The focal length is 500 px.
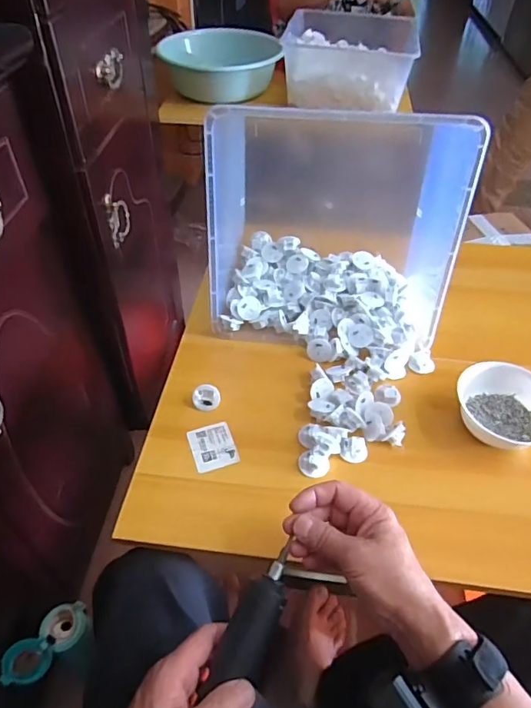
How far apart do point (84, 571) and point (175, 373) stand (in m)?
0.406

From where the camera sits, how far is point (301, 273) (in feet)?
2.366

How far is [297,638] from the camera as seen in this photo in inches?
29.23

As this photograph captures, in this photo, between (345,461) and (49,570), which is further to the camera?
(49,570)

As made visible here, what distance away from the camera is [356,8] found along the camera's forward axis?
1464 millimetres

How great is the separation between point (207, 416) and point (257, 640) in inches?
10.52

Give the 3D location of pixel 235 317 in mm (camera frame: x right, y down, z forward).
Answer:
(-41, -50, 688)

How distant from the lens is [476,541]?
537 mm

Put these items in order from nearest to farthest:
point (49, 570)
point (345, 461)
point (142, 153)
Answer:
point (345, 461) → point (49, 570) → point (142, 153)

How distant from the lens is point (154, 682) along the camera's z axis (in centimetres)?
37.7

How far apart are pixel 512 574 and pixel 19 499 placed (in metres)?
0.599

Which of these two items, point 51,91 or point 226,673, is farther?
point 51,91

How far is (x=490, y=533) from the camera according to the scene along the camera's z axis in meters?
0.536

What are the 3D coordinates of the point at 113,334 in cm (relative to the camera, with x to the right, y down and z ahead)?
(-26.3, -3.3, 86.5)

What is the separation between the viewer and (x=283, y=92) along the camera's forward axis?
3.757 ft

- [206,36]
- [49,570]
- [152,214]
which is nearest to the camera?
[49,570]

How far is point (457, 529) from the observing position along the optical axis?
0.546m

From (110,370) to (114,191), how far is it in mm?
316

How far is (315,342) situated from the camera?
0.665 m

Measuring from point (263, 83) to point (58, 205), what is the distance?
671 millimetres

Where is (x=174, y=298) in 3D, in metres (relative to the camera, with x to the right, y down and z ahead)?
(-0.216, -0.132, 1.194)

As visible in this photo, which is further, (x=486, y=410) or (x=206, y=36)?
(x=206, y=36)

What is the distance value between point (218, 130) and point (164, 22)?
1107 mm
